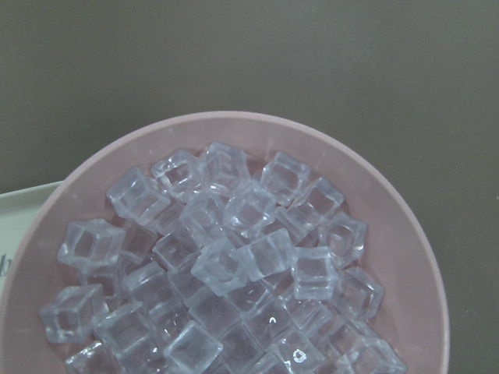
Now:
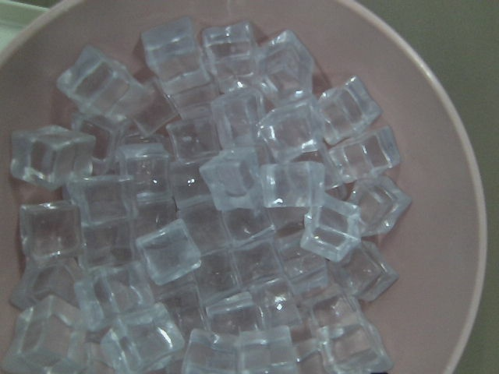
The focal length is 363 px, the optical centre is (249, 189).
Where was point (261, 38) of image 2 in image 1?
[197, 152]
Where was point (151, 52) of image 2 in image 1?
[120, 201]
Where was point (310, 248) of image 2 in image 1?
[305, 297]
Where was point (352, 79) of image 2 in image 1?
[278, 154]
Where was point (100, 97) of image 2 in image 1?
[93, 252]
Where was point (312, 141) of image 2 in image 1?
[268, 213]
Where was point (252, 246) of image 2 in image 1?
[259, 312]
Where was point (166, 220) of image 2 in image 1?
[182, 322]
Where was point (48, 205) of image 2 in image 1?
[86, 350]
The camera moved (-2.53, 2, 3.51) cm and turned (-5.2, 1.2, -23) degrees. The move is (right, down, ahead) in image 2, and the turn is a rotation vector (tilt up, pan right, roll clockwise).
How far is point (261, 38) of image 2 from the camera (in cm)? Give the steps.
In image 1: (197, 152)
Lens distortion: small
With the camera's turn undone = (197, 152) rotated by (5.2, -1.2, 23) degrees = (214, 100)
Disparity in y = 100 − 38 = 62 px
Pixels from centre = 100 − 189 = -89 px
Depth = (focal length × move down − pixels from centre × move ahead) / disparity = (363 × 2 − (-89) × 3.51) / 62 = (726 − (-312.39)) / 62 = 1038.39 / 62 = 16.7 cm
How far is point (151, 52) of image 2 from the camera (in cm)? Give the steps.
In image 1: (120, 201)
Lens distortion: small
With the camera's turn undone = (120, 201) rotated by (5.2, -1.2, 23) degrees = (123, 115)
Disparity in y = 115 − 52 = 63 px
Pixels from centre = 115 − 189 = -74 px
Depth = (focal length × move down − pixels from centre × move ahead) / disparity = (363 × 2 − (-74) × 3.51) / 63 = (726 − (-259.74)) / 63 = 985.74 / 63 = 15.6 cm
